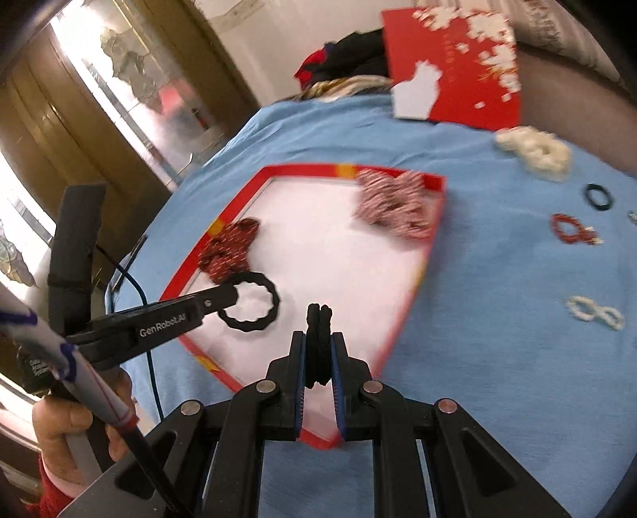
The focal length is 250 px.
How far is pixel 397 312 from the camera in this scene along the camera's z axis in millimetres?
183

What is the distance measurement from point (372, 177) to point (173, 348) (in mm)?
297

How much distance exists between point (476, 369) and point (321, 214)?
0.736 ft

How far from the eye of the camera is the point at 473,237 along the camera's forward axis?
19.1 centimetres

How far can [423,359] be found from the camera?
15.9 cm

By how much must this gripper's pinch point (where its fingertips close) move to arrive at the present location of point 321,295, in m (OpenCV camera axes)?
(0.004, -0.019, 0.087)

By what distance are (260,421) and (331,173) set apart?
0.968 feet

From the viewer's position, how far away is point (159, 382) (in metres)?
0.23

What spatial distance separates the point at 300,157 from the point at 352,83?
29.9cm

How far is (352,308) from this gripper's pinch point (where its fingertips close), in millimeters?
76

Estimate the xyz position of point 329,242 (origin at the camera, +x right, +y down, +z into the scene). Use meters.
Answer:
(0.015, -0.033, 0.248)

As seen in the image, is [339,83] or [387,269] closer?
[387,269]

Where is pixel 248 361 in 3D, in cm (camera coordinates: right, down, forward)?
(-6.0, 7.7, 20.4)

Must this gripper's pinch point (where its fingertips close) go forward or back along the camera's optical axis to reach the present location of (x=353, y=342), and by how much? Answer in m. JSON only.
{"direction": "forward", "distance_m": 0.054}

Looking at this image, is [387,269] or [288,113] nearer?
[387,269]

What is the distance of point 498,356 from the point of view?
0.14 metres

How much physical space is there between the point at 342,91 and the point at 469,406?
67.7cm

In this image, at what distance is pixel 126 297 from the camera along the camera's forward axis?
1.280ft

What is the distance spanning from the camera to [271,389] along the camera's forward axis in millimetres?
71

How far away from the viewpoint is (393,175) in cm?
24.1

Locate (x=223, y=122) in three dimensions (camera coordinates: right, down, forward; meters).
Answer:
(-0.414, -0.688, 0.897)

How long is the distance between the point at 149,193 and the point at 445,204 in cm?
100.8

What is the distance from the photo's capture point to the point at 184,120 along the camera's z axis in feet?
2.51

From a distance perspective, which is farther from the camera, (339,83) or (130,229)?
(130,229)

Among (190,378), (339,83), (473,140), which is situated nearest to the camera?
(190,378)

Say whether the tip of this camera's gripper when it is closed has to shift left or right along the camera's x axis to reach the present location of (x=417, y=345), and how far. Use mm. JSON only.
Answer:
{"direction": "right", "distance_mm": 75}

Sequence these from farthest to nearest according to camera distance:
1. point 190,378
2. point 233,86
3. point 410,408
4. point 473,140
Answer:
1. point 233,86
2. point 473,140
3. point 190,378
4. point 410,408
